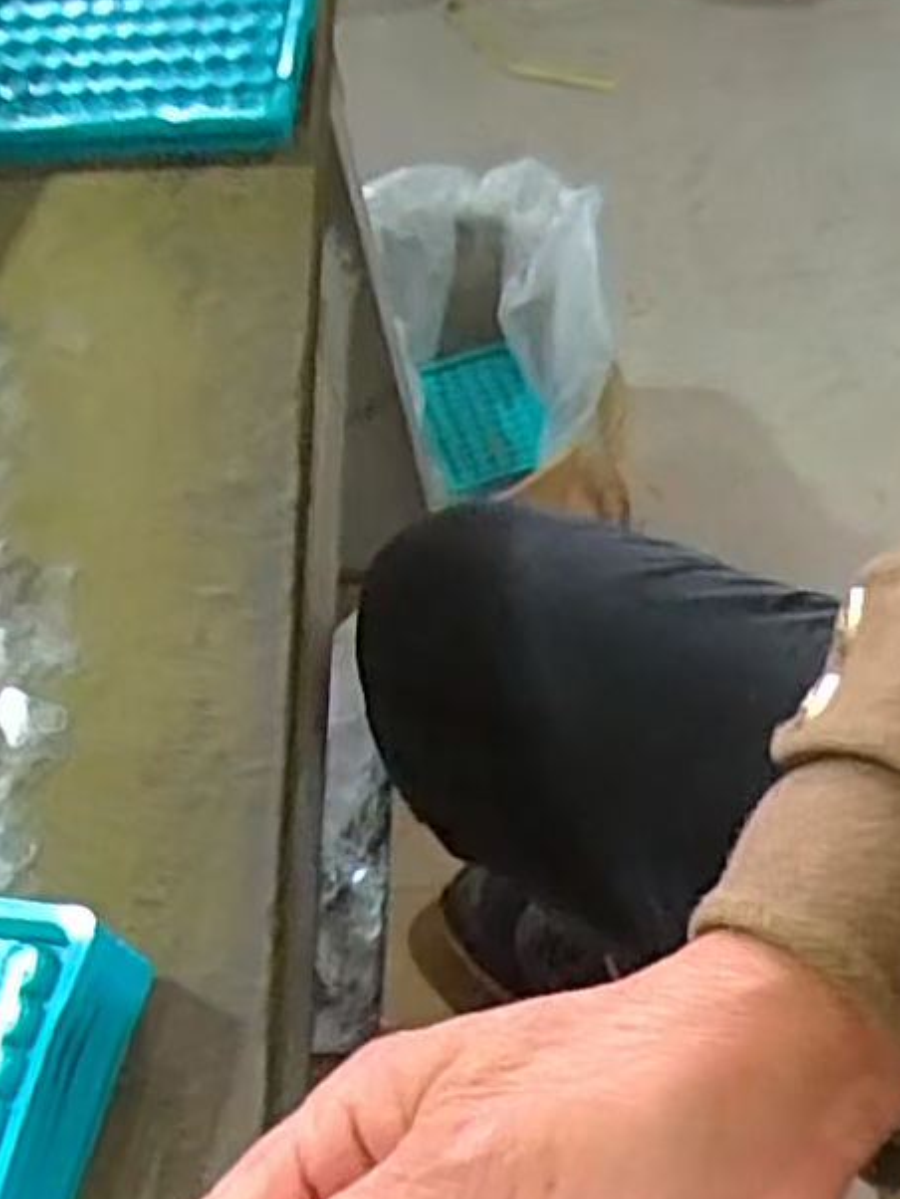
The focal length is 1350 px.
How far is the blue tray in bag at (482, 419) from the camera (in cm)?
108.9
